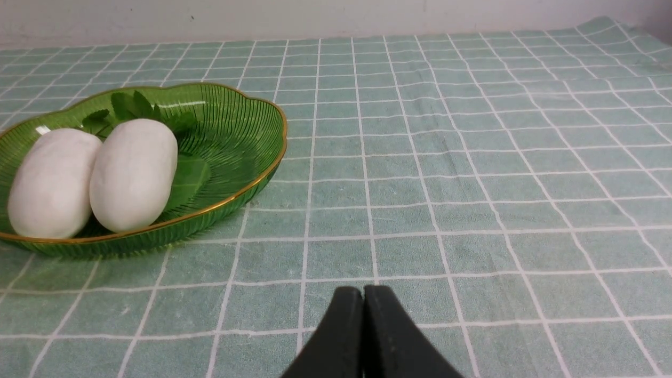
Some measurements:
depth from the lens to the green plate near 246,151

Around 46.9 centimeters.

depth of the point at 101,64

Around 71.6 centimeters.

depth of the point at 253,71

Around 66.7 centimeters.

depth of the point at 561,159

Around 44.0 centimeters.

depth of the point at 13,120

Around 56.8 centimeters.

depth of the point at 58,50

Around 77.9 centimeters.

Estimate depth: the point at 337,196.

Around 40.8 centimeters.

